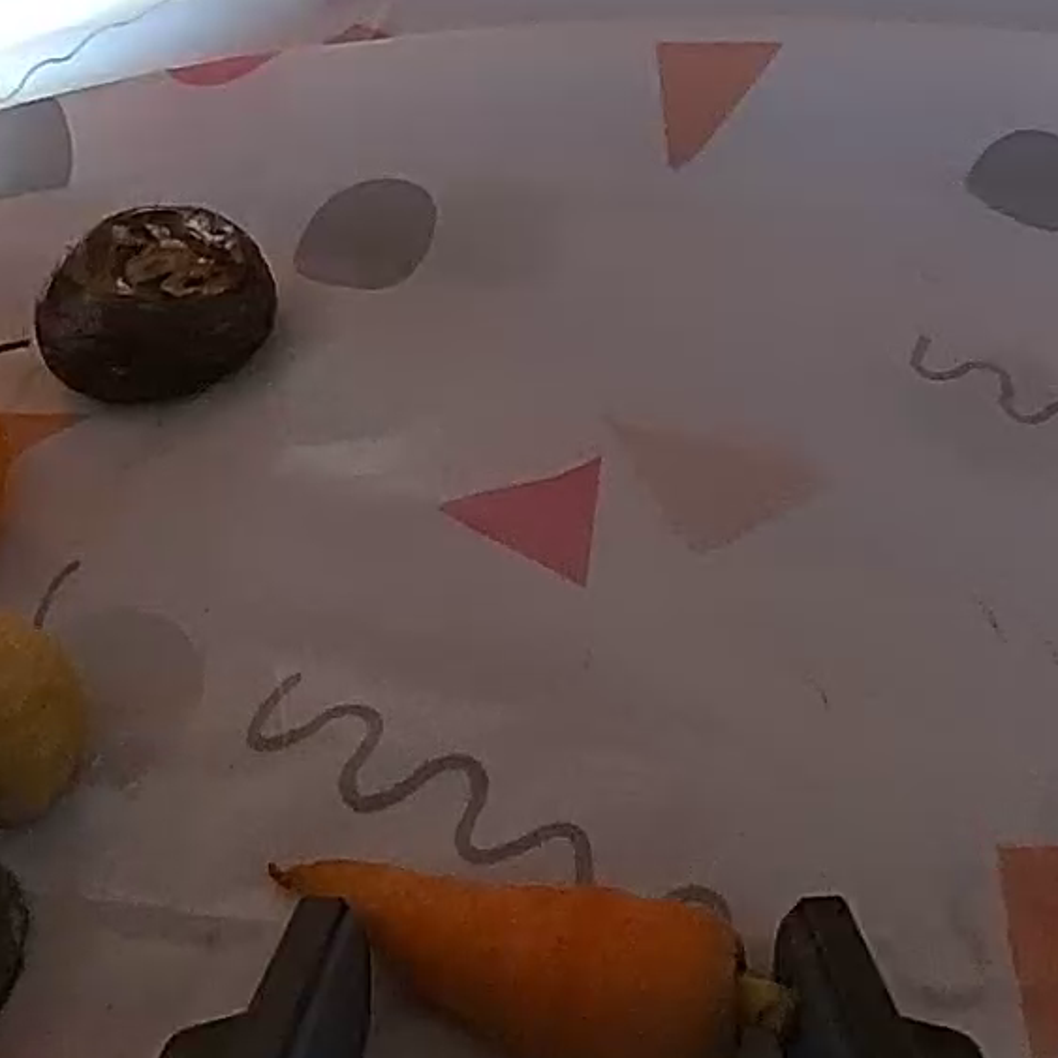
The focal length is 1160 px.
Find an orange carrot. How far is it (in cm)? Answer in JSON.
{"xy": [549, 974], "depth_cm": 11.1}
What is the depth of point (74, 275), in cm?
18.9
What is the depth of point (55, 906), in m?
0.132
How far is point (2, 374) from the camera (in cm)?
20.2
